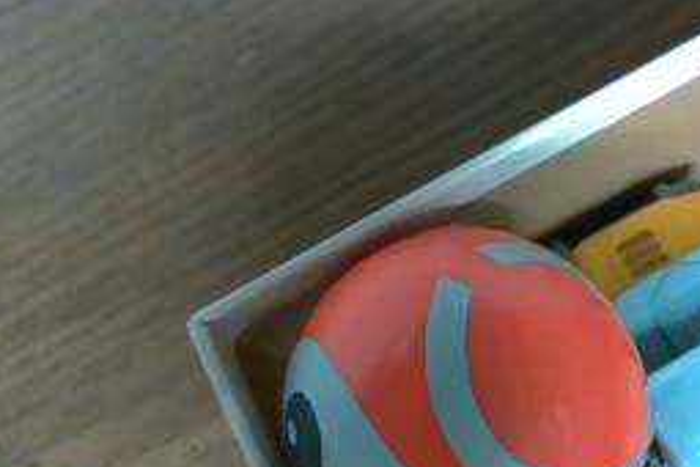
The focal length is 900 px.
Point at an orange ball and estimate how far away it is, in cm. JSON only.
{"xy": [465, 377], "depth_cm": 11.9}
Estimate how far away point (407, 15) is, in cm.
26.3
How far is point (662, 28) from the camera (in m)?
0.255
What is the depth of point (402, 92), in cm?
25.7
